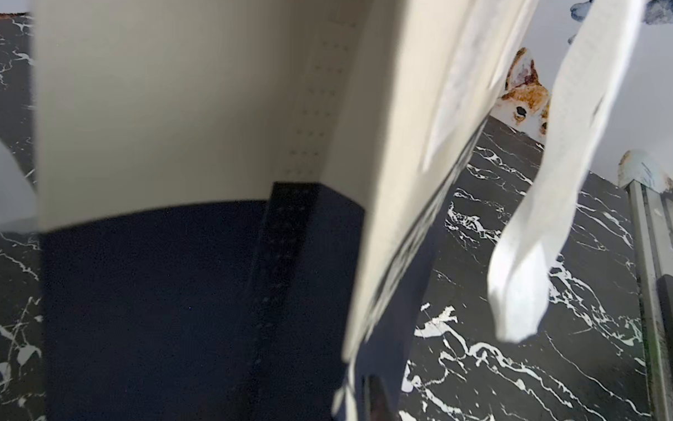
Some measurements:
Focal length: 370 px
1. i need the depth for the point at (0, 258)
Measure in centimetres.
About 23.9 cm.
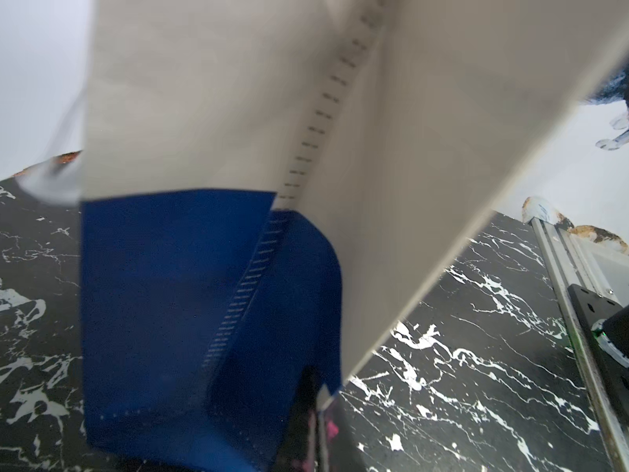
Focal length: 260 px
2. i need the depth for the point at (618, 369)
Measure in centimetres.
About 30.5 cm.
